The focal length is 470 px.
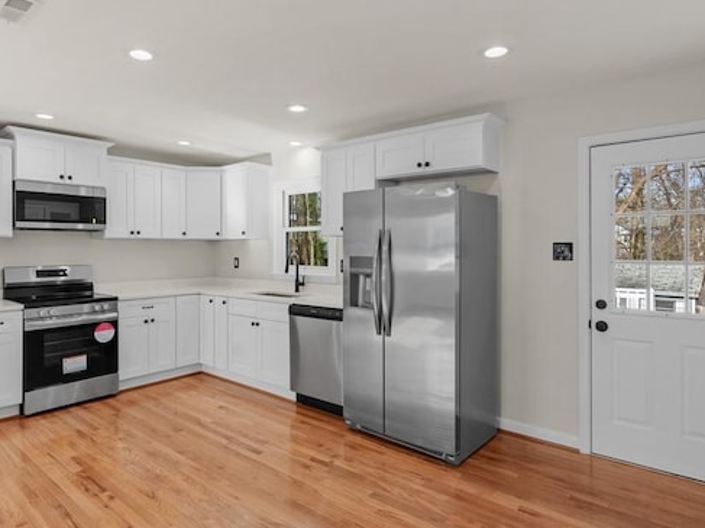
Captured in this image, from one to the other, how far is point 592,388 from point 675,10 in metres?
2.27

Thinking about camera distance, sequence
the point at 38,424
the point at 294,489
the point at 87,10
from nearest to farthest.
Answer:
1. the point at 87,10
2. the point at 294,489
3. the point at 38,424

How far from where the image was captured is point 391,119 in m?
3.97

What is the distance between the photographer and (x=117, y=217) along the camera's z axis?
4.68 m

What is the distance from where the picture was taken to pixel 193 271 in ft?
19.1

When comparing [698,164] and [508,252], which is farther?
[508,252]

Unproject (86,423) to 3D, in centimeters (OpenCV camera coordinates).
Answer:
(-214, 128, 365)

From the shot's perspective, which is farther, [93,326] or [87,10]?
[93,326]

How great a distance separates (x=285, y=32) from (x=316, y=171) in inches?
102

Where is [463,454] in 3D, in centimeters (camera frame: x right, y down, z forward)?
(73, 126, 318)

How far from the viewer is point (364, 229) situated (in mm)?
3544

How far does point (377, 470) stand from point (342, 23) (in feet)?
8.51

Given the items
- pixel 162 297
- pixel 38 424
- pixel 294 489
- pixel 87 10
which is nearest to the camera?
pixel 87 10

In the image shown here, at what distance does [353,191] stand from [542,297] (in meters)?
1.62

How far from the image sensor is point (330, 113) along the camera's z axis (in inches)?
149

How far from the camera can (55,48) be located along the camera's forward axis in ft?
8.13

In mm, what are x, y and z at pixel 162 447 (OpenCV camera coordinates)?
(-1342, 1296, 3250)

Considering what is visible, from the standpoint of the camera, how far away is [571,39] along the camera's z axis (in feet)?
8.35

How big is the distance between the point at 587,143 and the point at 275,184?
3222 millimetres

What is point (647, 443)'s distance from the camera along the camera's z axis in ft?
10.3

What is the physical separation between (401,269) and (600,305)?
133cm

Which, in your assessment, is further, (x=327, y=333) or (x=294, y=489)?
(x=327, y=333)

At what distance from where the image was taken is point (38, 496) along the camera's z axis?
8.36ft
